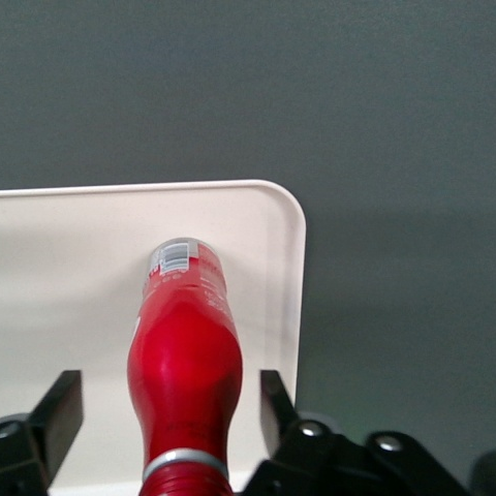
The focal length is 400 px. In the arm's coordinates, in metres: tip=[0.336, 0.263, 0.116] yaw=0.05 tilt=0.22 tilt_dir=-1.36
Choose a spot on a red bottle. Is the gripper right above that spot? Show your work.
Red bottle: pixel (184, 355)
Going straight down, the gripper lands at: (165, 385)
Gap right in the picture ≈ 0.008 m
Gap up in the picture ≈ 0.020 m
Picture right, in the arm's axes = (cos(yaw), sin(yaw)) = (cos(0.05), sin(0.05)) = (0.999, 0.050)
Picture up, in the arm's axes = (-sin(yaw), cos(yaw)) = (-0.050, 0.999)
Move = gap right × picture right + gap up × picture up = 0.008 × (0.999, 0.050) + 0.020 × (-0.050, 0.999) = (0.007, 0.020) m
New position = tip + move = (0.336, 0.263) + (0.007, 0.020) = (0.343, 0.283) m
Length of the move = √(0.007² + 0.020²) = 0.021 m
Lined up (within 0.02 m)? 0.021 ≥ 0.02, so no
